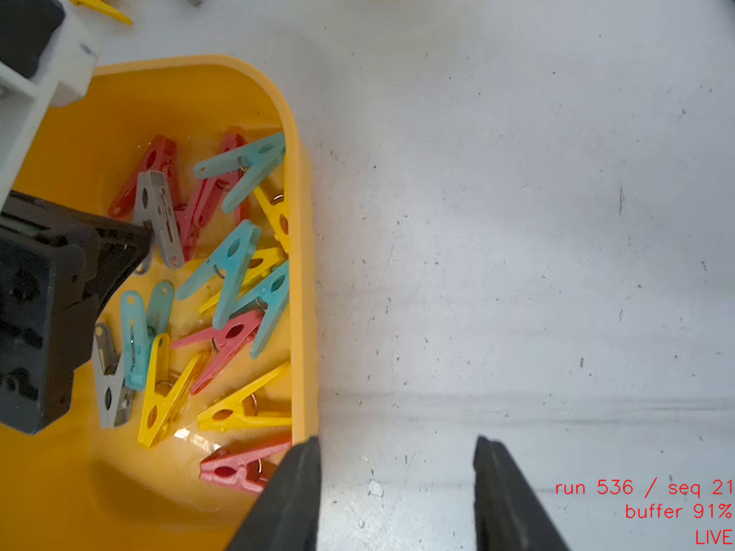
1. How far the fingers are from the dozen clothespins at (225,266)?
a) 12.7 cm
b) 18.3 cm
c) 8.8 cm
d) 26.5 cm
b
